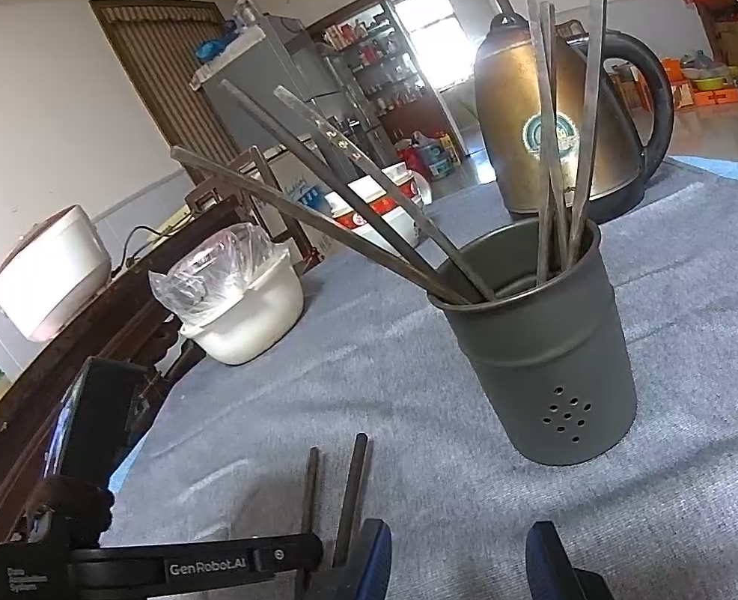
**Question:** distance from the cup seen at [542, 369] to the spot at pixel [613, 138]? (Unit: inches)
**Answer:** A string stretched from the cup seen at [542, 369] to the spot at pixel [613, 138] would measure 12.9 inches.

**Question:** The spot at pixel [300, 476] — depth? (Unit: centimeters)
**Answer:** The spot at pixel [300, 476] sits 31.2 centimeters from the camera.

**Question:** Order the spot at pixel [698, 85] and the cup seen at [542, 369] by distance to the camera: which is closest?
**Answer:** Of the spot at pixel [698, 85] and the cup seen at [542, 369], the shallower in depth is the cup seen at [542, 369].

